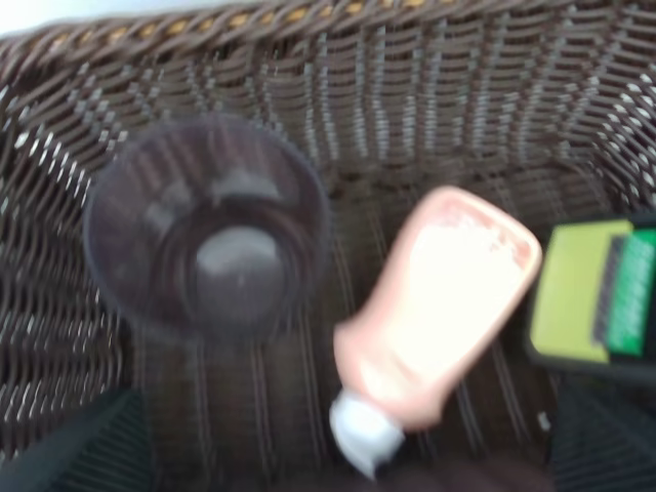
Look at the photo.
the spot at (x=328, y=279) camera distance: 286 mm
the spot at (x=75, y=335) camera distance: 256 mm
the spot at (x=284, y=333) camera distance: 272 mm
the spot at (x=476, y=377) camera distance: 270 mm
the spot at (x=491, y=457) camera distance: 249 mm
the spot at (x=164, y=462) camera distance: 259 mm
